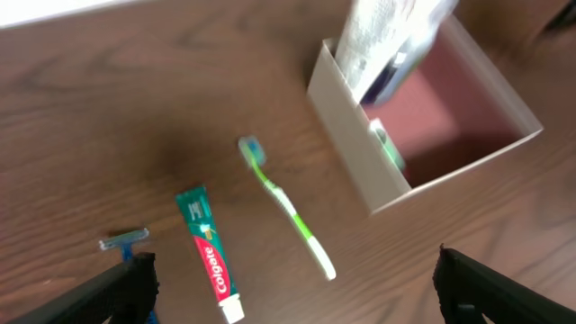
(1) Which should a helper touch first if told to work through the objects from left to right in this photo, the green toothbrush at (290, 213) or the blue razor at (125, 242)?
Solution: the blue razor
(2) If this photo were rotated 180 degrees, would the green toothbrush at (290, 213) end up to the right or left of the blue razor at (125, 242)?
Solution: left
